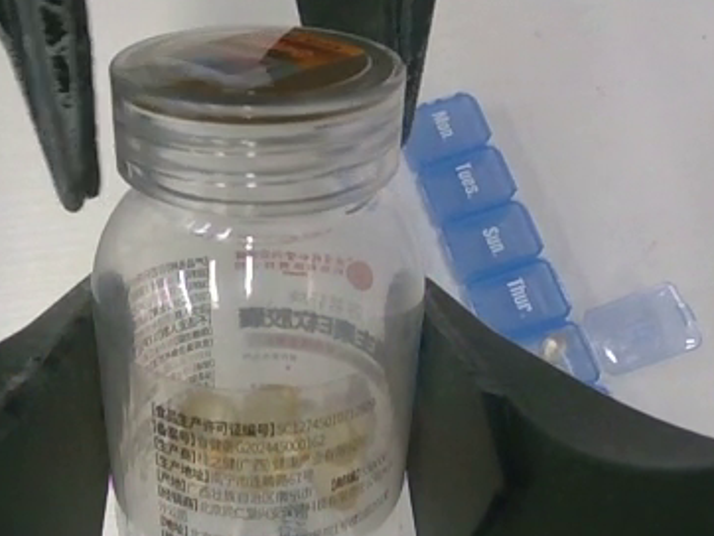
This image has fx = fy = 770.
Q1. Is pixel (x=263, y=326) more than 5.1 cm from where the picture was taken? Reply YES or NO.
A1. YES

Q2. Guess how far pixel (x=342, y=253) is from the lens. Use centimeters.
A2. 10.0 cm

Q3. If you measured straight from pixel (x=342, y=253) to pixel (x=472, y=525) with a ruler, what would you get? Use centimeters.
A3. 3.7 cm

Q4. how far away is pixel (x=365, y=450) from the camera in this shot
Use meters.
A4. 0.115 m

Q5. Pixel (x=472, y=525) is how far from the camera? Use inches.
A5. 3.9 in

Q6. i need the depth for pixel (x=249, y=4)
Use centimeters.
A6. 39.6 cm

